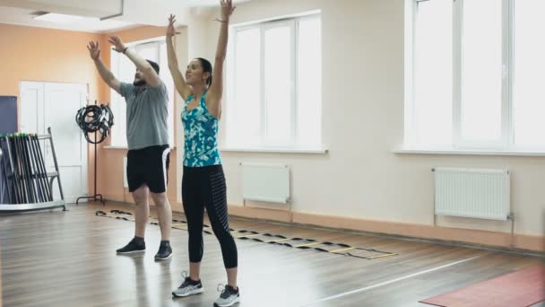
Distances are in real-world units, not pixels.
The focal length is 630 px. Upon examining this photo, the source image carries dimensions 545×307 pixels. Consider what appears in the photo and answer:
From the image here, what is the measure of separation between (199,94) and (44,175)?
565 cm

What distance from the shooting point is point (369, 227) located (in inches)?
251

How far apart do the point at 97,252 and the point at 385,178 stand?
9.30ft

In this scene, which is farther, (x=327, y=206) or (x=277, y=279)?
(x=327, y=206)

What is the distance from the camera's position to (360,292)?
3951mm

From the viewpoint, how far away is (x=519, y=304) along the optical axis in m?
3.64

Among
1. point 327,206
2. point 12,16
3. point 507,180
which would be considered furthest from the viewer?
point 12,16

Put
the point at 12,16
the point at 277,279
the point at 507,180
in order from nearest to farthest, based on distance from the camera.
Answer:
the point at 277,279
the point at 507,180
the point at 12,16

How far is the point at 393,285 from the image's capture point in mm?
4125

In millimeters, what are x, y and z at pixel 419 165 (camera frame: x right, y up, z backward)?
(1392, -115, -6012)

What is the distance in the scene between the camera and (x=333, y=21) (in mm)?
6746

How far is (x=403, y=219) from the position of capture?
242 inches

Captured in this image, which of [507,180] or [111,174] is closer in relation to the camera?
[507,180]

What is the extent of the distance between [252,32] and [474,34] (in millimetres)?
3009

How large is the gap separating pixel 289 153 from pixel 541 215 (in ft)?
9.53

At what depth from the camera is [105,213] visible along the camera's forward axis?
819cm

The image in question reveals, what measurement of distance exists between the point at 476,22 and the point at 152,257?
3540 millimetres

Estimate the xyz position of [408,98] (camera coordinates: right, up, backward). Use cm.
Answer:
(133, 54, -618)

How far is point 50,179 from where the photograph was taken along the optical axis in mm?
8742

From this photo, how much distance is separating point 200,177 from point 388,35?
3.42 m

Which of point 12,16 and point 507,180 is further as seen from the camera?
point 12,16

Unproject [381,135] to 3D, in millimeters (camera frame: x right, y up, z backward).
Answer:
(1085, 174, -6305)

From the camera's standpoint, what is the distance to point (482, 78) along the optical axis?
572 centimetres
